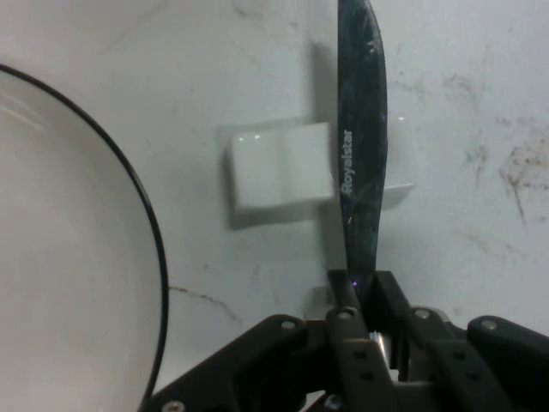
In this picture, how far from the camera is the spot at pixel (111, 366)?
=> Roughly 202mm.
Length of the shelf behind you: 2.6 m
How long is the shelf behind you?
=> The shelf behind you is 2.6 m long.
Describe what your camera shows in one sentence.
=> A black gripper holds a dark, blade-shaped object over a white block on a scuffed white surface, with part of a round, dark-rimmed white dish on the left.
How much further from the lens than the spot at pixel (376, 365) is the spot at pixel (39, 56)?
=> Roughly 110mm.
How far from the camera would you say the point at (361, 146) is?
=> Roughly 176mm.
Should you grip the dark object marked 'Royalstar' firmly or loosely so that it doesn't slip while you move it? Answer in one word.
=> Firmly
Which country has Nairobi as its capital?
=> Kenya
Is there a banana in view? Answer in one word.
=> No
